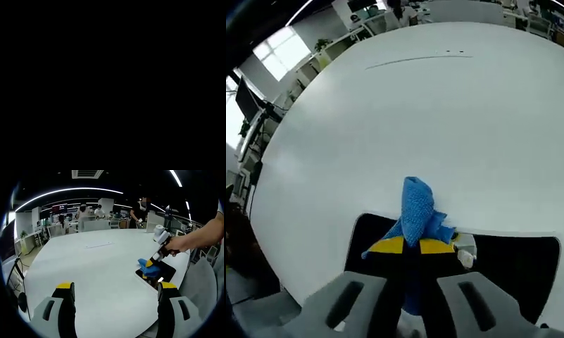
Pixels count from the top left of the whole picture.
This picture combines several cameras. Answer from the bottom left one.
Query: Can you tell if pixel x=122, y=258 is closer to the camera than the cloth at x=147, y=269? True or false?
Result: False.
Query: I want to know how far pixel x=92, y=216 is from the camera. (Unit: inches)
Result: 63.8 in.
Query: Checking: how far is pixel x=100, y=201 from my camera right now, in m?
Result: 3.764 m.
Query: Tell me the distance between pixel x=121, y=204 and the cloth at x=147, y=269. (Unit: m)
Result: 5.257 m.
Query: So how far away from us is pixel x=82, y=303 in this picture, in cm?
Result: 19.0 cm.
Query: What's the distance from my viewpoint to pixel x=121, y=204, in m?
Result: 4.284 m.
